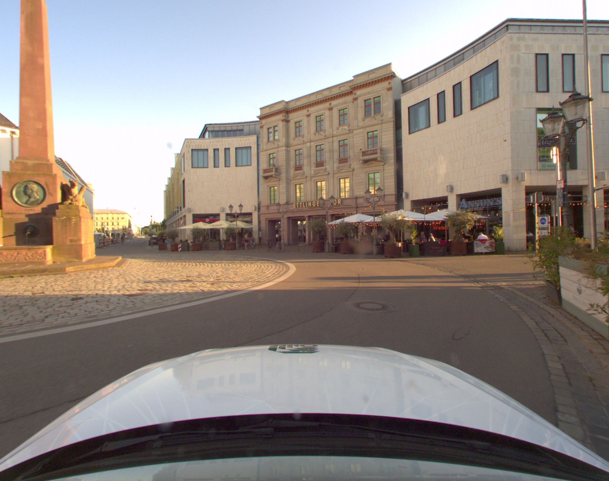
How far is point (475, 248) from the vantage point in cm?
1833

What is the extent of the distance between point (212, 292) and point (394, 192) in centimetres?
2528

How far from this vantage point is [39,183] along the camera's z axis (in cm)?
1150

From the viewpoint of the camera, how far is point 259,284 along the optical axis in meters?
8.52

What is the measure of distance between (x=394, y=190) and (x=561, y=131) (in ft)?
71.9

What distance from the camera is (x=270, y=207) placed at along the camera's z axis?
36.9 metres

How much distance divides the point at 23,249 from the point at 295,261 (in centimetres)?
1104

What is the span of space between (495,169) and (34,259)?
84.6ft

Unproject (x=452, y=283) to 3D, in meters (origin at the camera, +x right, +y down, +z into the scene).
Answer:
(4.23, 1.21, 8.94)

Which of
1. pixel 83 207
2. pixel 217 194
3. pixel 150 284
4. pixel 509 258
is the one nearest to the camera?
pixel 150 284

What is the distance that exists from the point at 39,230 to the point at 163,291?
27.4 feet

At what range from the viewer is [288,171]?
3587cm

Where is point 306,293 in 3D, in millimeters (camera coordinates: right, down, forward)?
(20, 1273, 7460)

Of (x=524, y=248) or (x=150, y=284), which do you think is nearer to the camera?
(x=524, y=248)

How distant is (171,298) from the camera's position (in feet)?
21.6

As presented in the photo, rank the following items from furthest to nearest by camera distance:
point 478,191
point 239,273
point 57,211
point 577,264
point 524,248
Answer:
point 478,191
point 57,211
point 239,273
point 524,248
point 577,264

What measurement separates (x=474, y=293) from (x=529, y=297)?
1047mm

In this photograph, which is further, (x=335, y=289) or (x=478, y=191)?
(x=478, y=191)

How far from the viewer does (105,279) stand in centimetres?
915

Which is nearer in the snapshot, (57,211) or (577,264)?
(577,264)

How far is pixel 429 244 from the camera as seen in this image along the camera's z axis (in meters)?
18.5

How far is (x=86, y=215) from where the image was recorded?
43.0 ft

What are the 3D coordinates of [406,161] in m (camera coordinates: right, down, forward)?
(9.30, -7.19, 28.10)
